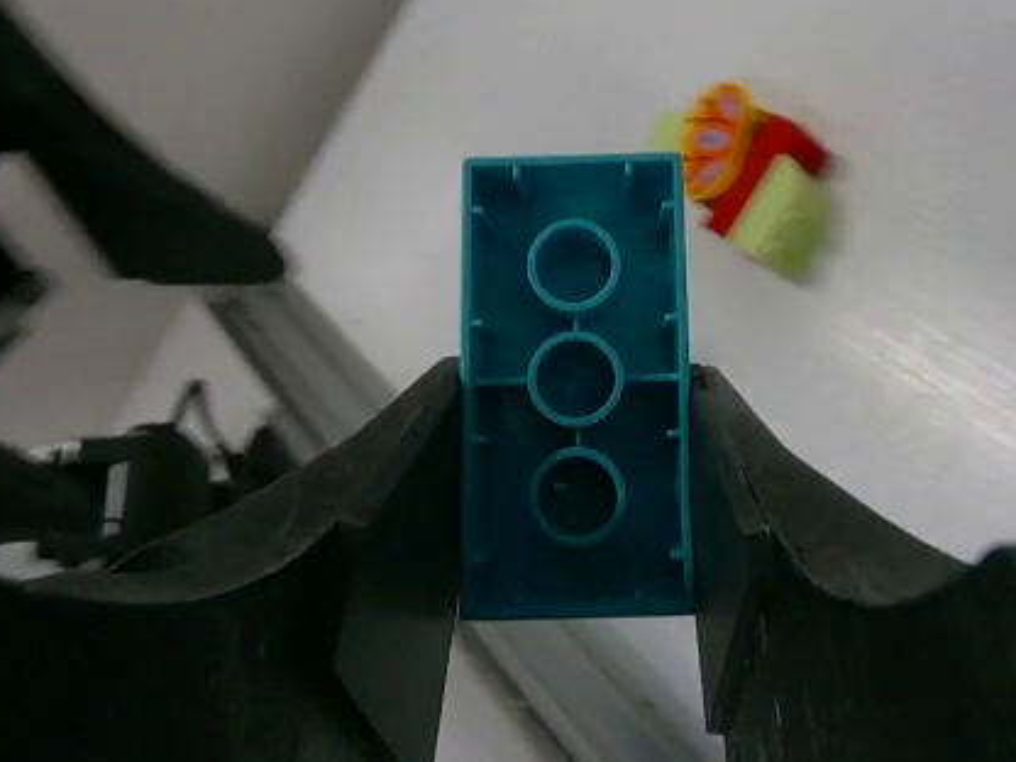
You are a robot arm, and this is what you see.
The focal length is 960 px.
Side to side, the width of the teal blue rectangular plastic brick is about 3 cm.
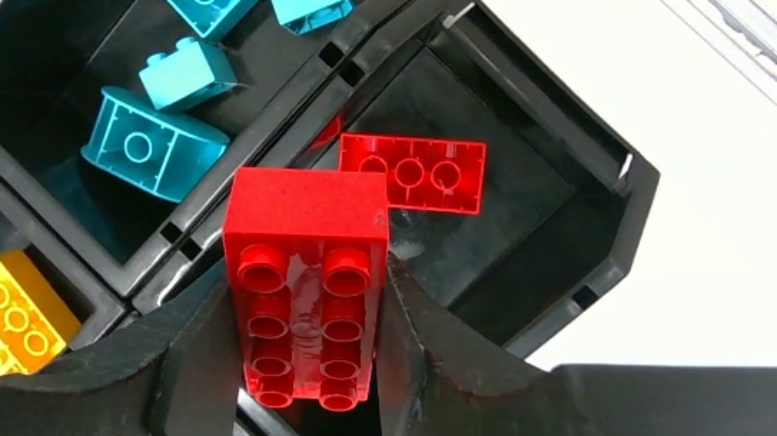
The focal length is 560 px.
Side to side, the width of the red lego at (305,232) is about 3 cm.
